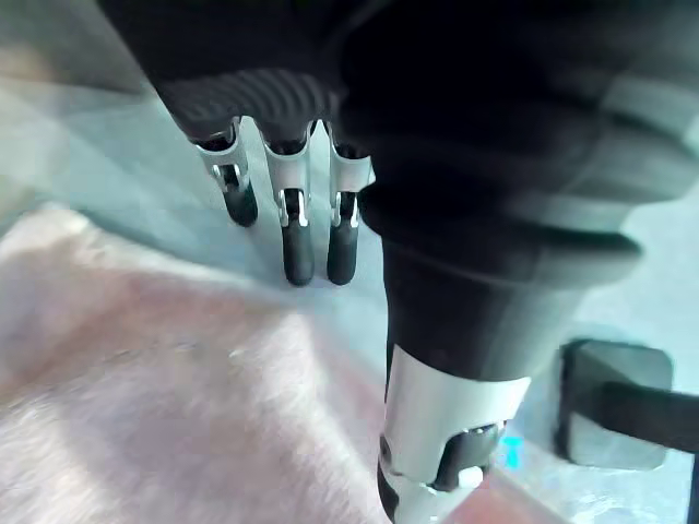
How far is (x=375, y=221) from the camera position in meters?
0.065

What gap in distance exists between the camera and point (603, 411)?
0.466ft

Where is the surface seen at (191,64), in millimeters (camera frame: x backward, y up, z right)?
(-70, 45, -36)

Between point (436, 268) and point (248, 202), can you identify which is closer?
point (436, 268)

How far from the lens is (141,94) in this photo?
126 millimetres

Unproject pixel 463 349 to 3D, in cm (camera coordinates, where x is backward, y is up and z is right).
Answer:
(-6.3, -1.5, 2.0)

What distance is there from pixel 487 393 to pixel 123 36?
10.6 cm

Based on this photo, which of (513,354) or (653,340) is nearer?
(513,354)

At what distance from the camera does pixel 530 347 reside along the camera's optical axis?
0.063m

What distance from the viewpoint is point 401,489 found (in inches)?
3.08

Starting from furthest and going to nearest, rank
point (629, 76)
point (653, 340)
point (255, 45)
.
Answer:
point (653, 340) > point (255, 45) > point (629, 76)

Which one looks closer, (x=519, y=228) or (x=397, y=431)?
(x=519, y=228)

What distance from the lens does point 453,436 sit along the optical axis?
0.226 feet

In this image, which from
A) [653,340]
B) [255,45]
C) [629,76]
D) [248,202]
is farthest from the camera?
[653,340]

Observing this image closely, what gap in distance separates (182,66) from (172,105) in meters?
0.018

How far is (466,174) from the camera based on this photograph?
53mm

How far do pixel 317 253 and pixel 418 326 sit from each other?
82 millimetres

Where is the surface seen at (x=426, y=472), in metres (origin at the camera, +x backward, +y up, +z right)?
(-0.075, -0.045, 0.015)

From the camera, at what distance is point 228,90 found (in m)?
0.076

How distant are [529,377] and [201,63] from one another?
3.62 inches

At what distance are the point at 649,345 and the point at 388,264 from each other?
0.160 metres

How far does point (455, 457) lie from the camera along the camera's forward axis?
0.072 metres
